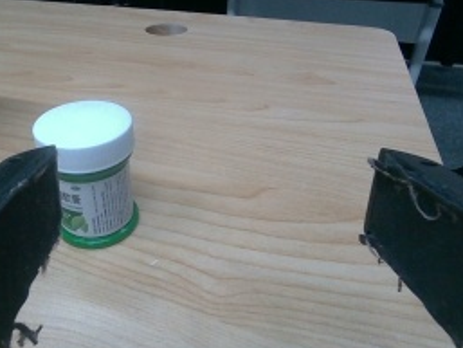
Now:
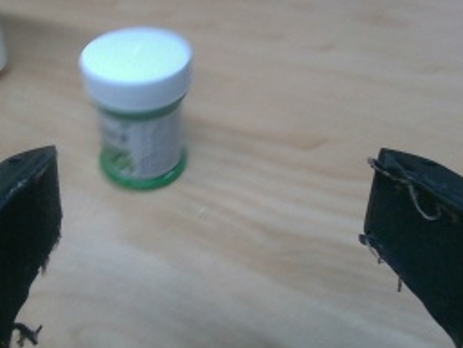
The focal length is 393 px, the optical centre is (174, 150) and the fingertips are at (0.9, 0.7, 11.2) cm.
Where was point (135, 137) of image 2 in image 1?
[86, 198]
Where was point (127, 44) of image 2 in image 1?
[75, 113]
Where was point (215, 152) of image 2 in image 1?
[164, 208]
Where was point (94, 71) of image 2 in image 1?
[46, 138]
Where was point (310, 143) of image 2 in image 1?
[252, 192]
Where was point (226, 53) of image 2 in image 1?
[173, 117]
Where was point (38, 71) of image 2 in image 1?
out of view
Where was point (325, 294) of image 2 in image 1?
[269, 330]
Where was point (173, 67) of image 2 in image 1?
[118, 130]
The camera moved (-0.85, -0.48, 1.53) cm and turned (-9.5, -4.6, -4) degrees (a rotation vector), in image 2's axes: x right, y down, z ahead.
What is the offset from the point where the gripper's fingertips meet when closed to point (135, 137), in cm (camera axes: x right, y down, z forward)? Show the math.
Same point in image 1: (86, 198)
Lens distortion: small
Corrected for the turn = (86, 198) rotated by (9.5, 4.6, 4) degrees = (118, 127)
Parallax in x = 118 - 135 = -17 px
Pixels from centre = 118 - 174 = -56 px
Depth = (focal length * move right - pixels from centre * move ahead) / parallax = (393 * (-0.85) - (-56) * 1.53) / (-17) = (-334.05 - (-85.68)) / (-17) = -248.37 / (-17) = 14.6 cm
Right of the camera = (x - centre x) * depth / focal length = (135 - 174) * 14.6 / 393 = -1.4 cm
Down from the camera = (y - centre y) * depth / focal length = (137 - 150) * 14.6 / 393 = -0.5 cm
Offset = (right, down, depth) - fingertips = (-1.4, -0.5, 14.6) - (0.9, 0.7, 11.2) = (-2.3, -1.2, 3.4) cm
Between the fingers? no
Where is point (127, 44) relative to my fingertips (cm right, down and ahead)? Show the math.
Same point in image 1: (75, 113)
Lens distortion: small
Corrected for the turn = (75, 113) rotated by (9.5, 4.6, 4) degrees = (111, 41)
Parallax in x = 111 - 127 = -16 px
Pixels from centre = 111 - 174 = -63 px
Depth = (focal length * move right - pixels from centre * move ahead) / parallax = (393 * (-0.85) - (-63) * 1.53) / (-16) = (-334.05 - (-96.39)) / (-16) = -237.66 / (-16) = 14.9 cm
Right of the camera = (x - centre x) * depth / focal length = (127 - 174) * 14.9 / 393 = -1.8 cm
Down from the camera = (y - centre y) * depth / focal length = (44 - 150) * 14.9 / 393 = -4.0 cm
Offset = (right, down, depth) - fingertips = (-1.8, -4.0, 14.9) - (0.9, 0.7, 11.2) = (-2.7, -4.7, 3.7) cm
Between the fingers? no
